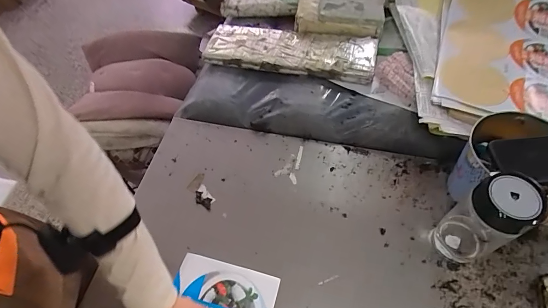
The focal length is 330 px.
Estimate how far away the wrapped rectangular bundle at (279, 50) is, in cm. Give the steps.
Edges: (205, 46), (375, 61)
Actual size ≈ 39.3 cm
Size in the image = √((375 − 205)² + (61 − 46)²) = 171 px
Distance = focal length × actual size ÷ size in the image = 330 × 39.3 ÷ 171 = 75.8 cm
